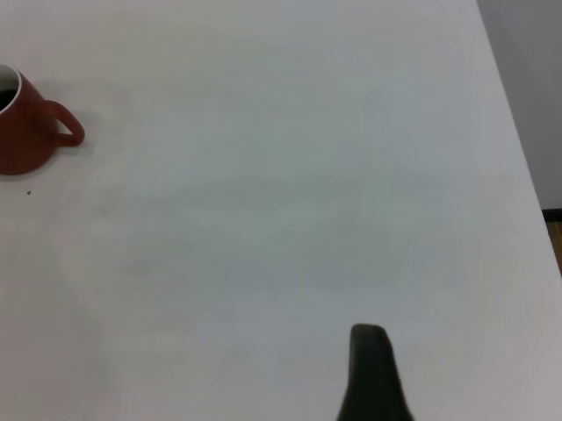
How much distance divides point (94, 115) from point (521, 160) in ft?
1.549

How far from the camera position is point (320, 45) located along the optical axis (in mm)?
660

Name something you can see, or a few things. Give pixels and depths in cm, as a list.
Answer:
- red cup [25, 125]: 52.3 cm

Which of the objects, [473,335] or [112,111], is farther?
[112,111]

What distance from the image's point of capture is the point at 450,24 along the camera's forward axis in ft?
2.216

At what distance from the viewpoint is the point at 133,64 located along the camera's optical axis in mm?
647

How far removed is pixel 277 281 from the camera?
511mm

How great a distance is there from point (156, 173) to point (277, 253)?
0.159 metres

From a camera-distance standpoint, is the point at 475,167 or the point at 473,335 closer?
the point at 473,335

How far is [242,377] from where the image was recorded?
0.468 metres

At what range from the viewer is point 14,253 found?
0.528 meters

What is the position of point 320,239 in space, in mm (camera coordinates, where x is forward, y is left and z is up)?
(532, -45, -24)

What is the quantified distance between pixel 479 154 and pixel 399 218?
0.121 m

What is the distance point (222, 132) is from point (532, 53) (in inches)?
20.25

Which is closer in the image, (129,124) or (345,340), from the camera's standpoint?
(345,340)

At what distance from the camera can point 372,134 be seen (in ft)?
1.947

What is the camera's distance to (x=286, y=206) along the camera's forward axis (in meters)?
0.550

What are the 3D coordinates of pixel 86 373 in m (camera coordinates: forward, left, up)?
(0.472, 0.166, -0.139)
